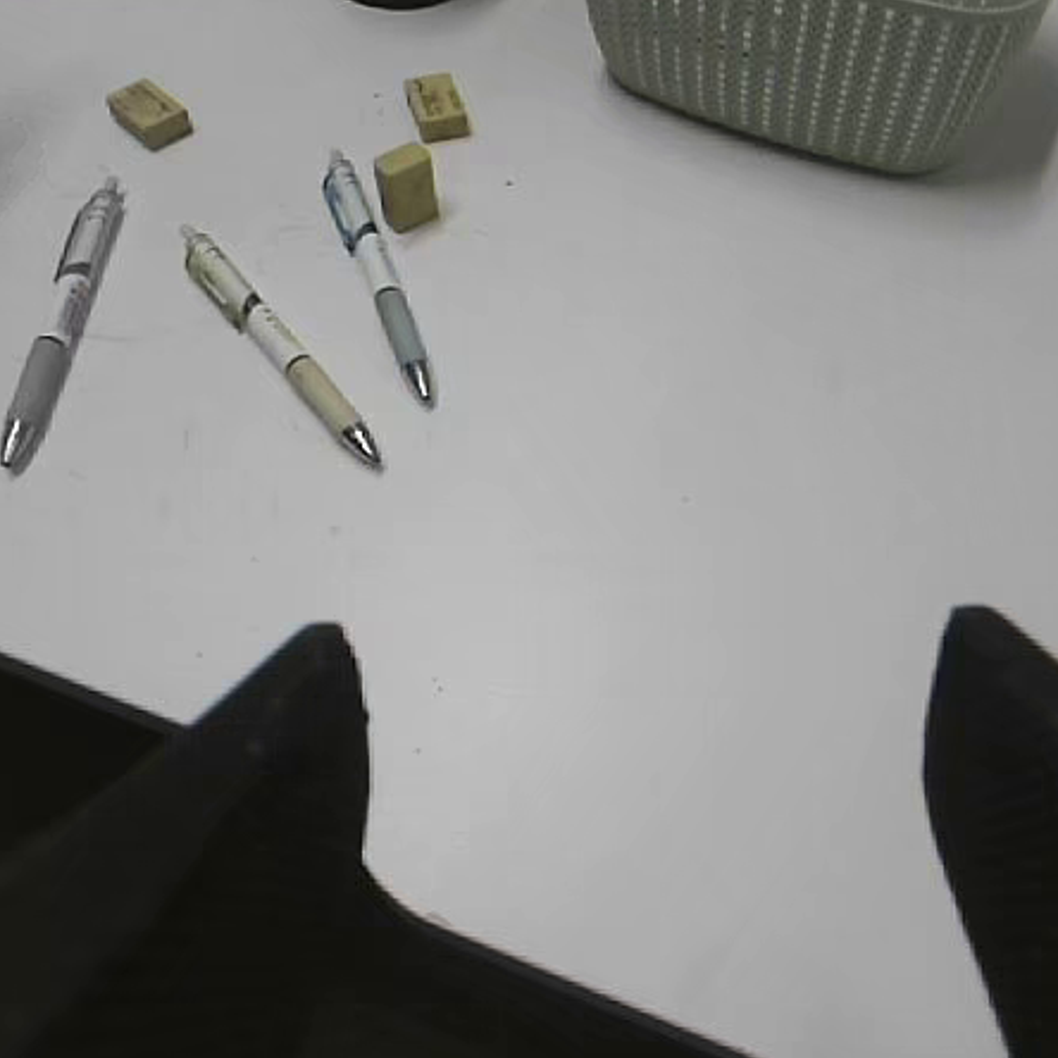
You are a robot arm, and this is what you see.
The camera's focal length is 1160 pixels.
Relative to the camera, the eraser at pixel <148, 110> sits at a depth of 51 centimeters.
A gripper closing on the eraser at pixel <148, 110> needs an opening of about 3 centimeters.
